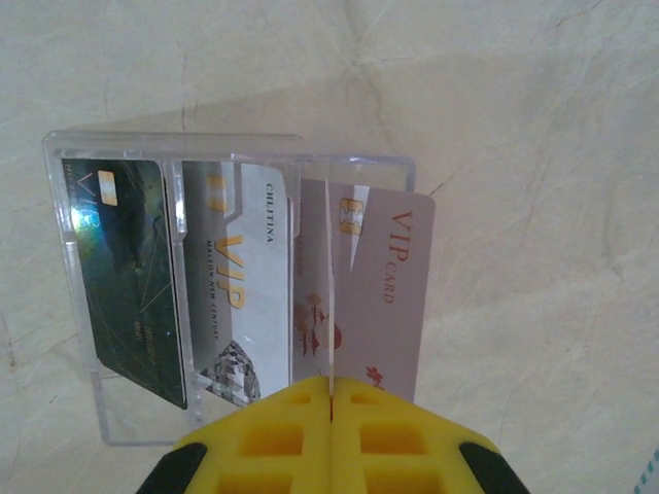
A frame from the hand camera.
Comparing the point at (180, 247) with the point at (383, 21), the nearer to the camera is the point at (180, 247).
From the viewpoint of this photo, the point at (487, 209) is 20.2 cm away.
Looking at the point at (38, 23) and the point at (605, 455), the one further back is the point at (605, 455).
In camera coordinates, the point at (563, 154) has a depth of 20.3 cm.
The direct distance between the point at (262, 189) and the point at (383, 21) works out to 9.5 cm.
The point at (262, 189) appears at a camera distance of 12.0 cm.
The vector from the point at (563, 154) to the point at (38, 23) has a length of 22.9 cm.
